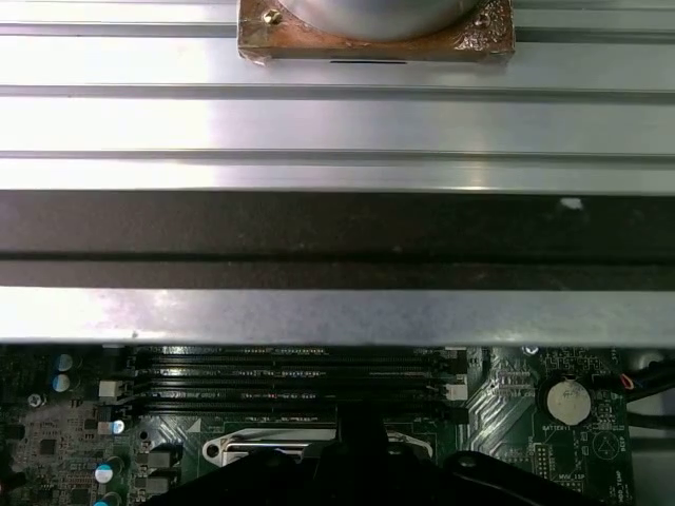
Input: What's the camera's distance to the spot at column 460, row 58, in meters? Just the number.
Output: 0.24
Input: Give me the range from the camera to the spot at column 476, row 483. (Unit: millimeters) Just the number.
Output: 92
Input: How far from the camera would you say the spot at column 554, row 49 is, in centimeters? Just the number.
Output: 25
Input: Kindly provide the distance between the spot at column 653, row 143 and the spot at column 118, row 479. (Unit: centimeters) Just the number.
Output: 33
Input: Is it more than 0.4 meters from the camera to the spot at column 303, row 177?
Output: no
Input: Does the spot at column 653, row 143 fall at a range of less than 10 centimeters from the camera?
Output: no
